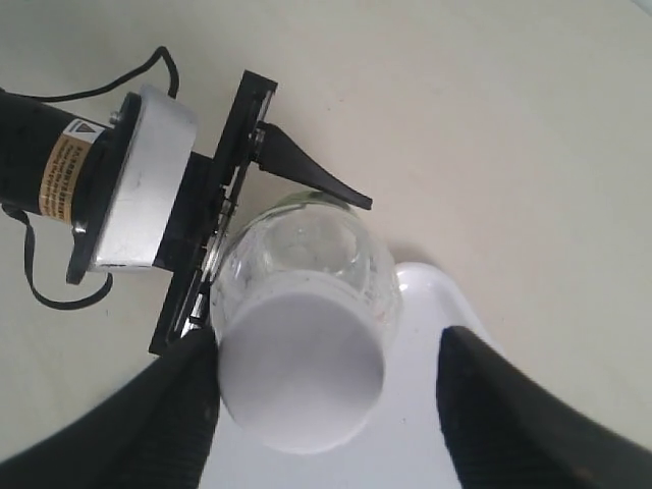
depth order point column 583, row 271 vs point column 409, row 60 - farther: point column 409, row 60
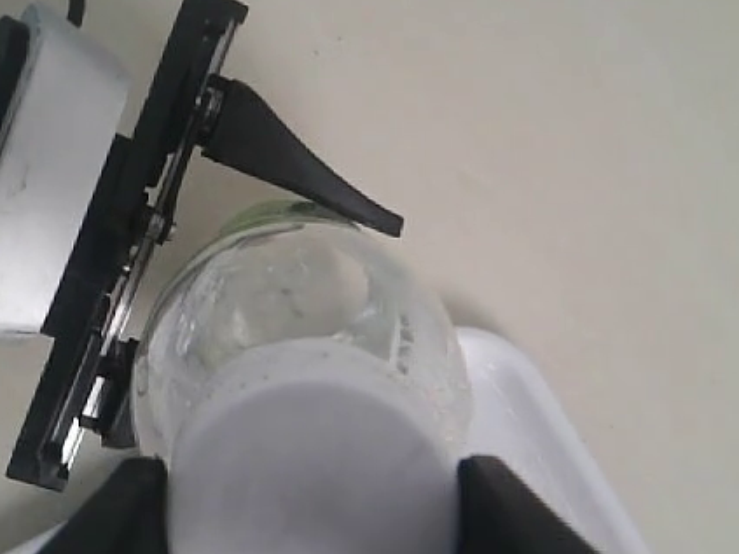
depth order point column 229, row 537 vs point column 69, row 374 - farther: point column 69, row 374
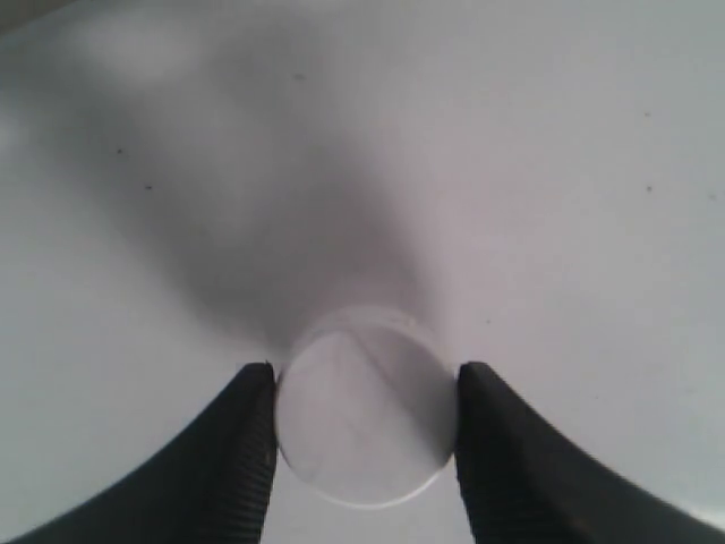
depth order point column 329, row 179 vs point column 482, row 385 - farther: point column 329, row 179
